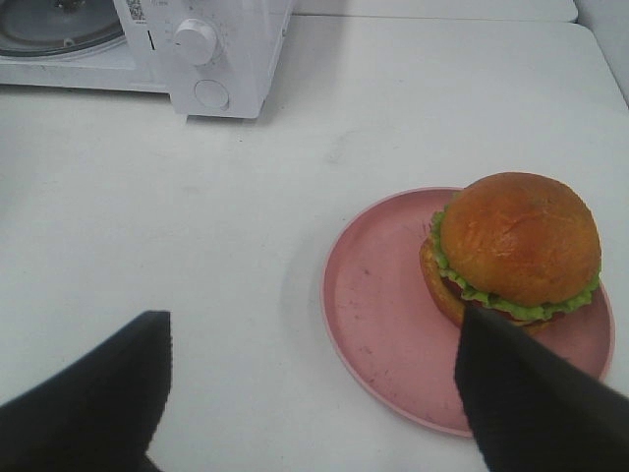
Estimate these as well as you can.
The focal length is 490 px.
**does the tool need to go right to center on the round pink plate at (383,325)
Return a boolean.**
true

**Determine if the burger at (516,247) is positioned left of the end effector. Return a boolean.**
false

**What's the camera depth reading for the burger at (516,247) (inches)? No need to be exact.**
Depth: 12in.

